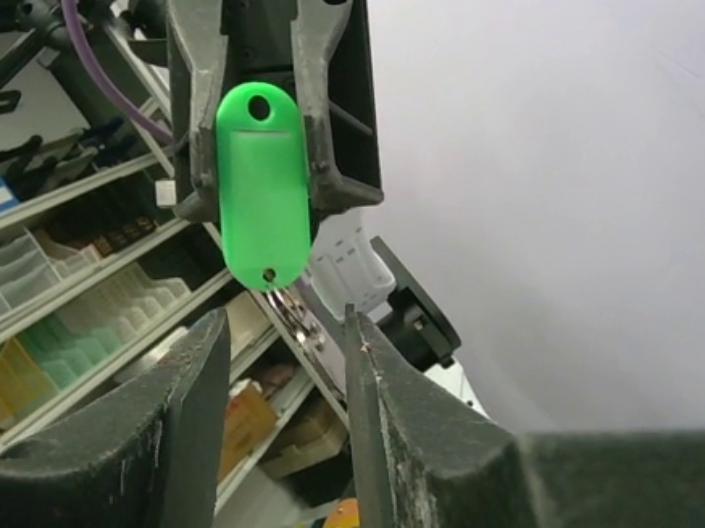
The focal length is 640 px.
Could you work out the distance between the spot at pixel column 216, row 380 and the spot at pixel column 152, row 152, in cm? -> 294 centimeters
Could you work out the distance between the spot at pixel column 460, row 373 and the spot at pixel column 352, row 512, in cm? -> 201 centimeters
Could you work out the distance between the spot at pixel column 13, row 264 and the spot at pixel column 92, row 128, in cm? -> 100 centimeters
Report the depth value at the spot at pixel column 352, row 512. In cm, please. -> 237 centimeters
